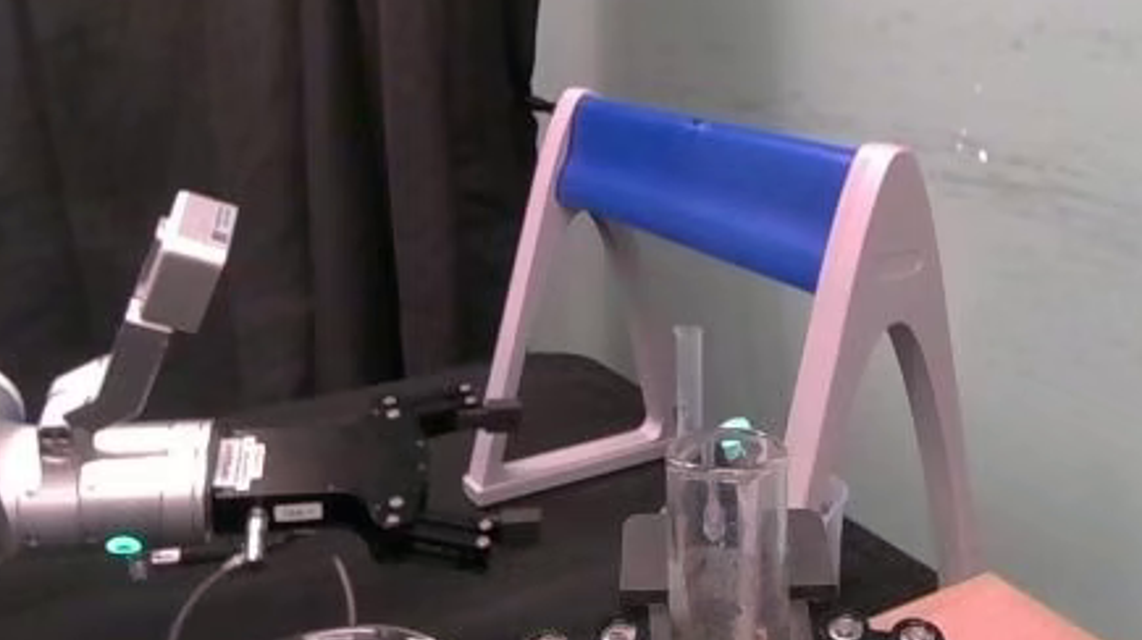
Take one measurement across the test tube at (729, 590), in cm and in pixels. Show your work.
Real size ≈ 1.7 cm
Opposite edges: (669, 592), (785, 590)
Apparent size = √((785 - 669)² + (592 - 590)²) = 116 px
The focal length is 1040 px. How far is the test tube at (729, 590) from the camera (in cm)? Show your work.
Distance = focal length · real size / apparent size = 1040 · 1.7 / 116 = 15.2 cm
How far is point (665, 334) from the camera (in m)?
0.74
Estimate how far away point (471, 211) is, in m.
1.06
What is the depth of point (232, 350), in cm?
124.5
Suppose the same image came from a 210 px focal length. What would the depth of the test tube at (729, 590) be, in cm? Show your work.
Distance = focal length · real size / apparent size = 210 · 1.7 / 116 = 3.1 cm
